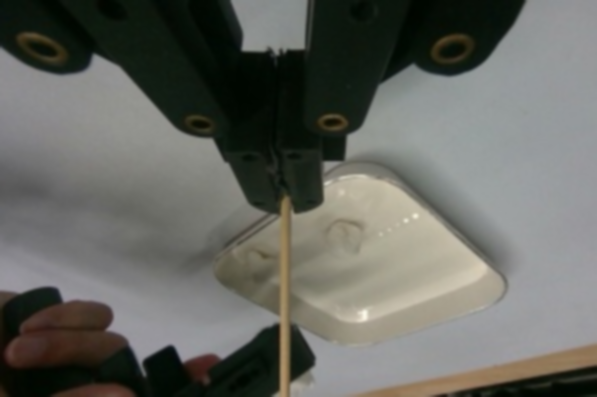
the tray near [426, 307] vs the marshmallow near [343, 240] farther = the tray
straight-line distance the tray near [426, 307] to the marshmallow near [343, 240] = 9.6 cm
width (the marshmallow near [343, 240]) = 2.2 cm
